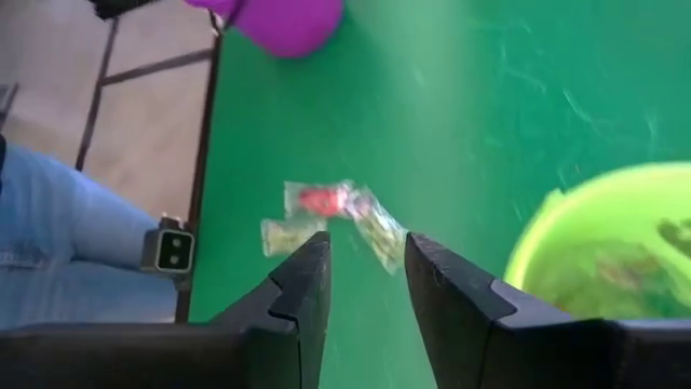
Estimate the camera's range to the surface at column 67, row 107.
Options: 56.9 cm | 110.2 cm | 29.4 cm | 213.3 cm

213.3 cm

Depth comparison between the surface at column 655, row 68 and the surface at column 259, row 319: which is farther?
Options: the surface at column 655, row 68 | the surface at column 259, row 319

the surface at column 655, row 68

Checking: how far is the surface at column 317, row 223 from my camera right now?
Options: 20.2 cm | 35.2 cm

35.2 cm

